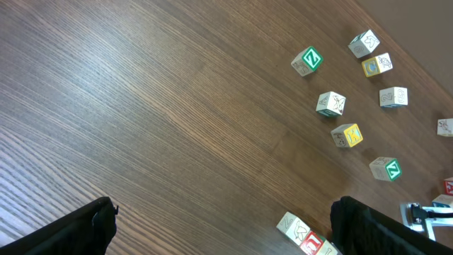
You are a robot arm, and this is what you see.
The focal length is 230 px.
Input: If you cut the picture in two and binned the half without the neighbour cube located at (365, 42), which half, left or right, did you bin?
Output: left
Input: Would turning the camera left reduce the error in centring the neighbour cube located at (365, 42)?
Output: no
